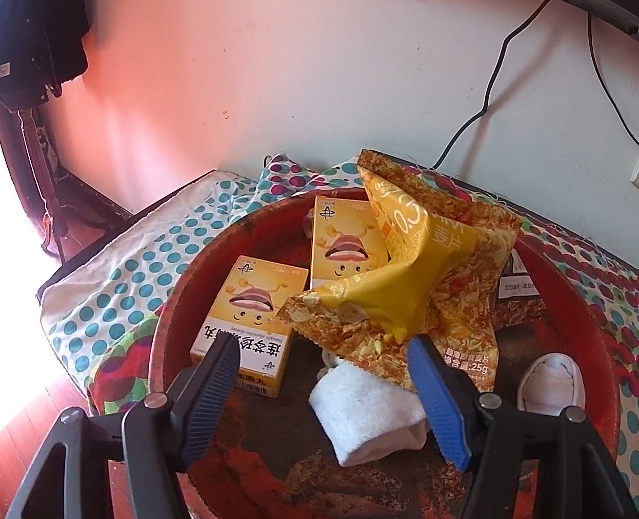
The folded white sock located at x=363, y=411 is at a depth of 13.5 centimetres.
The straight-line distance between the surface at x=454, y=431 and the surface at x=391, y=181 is 13.1 centimetres.
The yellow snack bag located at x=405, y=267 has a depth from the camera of 12.8 centimetres.
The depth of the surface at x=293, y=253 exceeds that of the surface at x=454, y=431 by 20.2 centimetres.
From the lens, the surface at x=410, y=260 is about 12.8 centimetres away.
